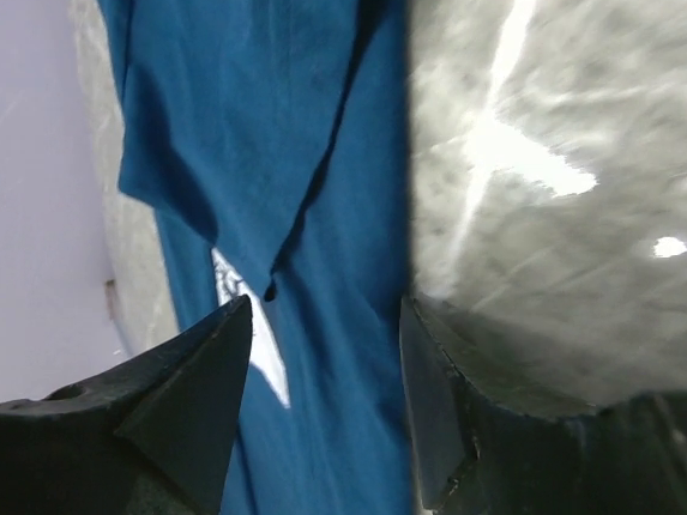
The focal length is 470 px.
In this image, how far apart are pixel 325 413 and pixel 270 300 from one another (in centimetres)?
5.5

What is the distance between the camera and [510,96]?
0.100 meters

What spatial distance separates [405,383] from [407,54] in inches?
3.41

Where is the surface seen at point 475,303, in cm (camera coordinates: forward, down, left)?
(12.4, 1.2, -3.5)

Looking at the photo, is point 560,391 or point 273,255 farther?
point 273,255

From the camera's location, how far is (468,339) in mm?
130

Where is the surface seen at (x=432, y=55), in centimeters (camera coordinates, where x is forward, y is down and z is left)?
(11.3, -4.9, -2.1)

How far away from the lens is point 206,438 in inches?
3.84

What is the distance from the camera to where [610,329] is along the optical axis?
0.316 ft

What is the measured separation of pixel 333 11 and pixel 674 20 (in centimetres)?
8.0

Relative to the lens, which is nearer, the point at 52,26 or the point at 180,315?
the point at 180,315

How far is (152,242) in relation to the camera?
1.317 ft

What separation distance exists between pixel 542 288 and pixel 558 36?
0.052m

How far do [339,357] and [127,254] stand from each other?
1.381 feet

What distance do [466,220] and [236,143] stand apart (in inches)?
4.47

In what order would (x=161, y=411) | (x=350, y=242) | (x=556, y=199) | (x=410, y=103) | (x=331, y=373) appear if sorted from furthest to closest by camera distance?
(x=331, y=373) → (x=350, y=242) → (x=410, y=103) → (x=556, y=199) → (x=161, y=411)

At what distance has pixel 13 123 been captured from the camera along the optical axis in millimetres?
497

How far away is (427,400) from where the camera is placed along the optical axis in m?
0.097

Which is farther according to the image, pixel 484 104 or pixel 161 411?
pixel 484 104

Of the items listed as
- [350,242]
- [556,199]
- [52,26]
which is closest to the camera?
[556,199]

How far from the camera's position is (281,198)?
0.180 meters

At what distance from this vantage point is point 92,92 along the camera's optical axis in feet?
1.479

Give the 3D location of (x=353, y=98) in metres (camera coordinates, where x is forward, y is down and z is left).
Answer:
(0.133, -0.045, -0.003)
